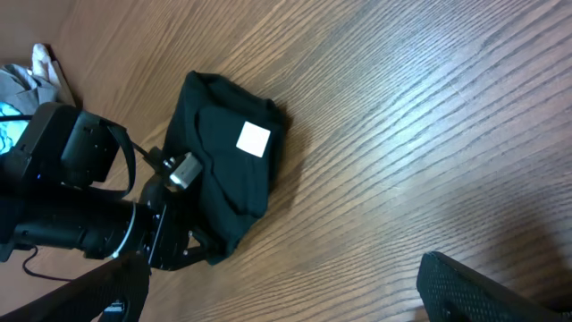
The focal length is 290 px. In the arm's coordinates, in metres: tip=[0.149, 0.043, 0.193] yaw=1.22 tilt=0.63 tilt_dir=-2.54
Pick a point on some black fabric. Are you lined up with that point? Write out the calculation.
Black fabric: pixel (225, 199)
Where the gripper would land, going straight down: (397, 182)
Offset right in the picture ≈ -0.192 m
Offset up in the picture ≈ -0.034 m
Picture right, in the arm's axes = (cos(yaw), sin(yaw)) = (cos(1.22), sin(1.22)) = (0.344, 0.939)
Picture up, in the arm's axes = (-sin(yaw), cos(yaw)) = (-0.939, 0.344)
Move = offset right × picture right + offset up × picture up = -0.192 × (0.344, 0.939) + (-0.034) × (-0.939, 0.344) = (-0.034, -0.192) m
Target = tip + move = (0.149, 0.043) + (-0.034, -0.192) = (0.115, -0.149) m
Distance to move = √((-0.034)² + (-0.192)²) = 0.195 m
Lined up (within 0.02 m)? 0.195 ≥ 0.02, so no
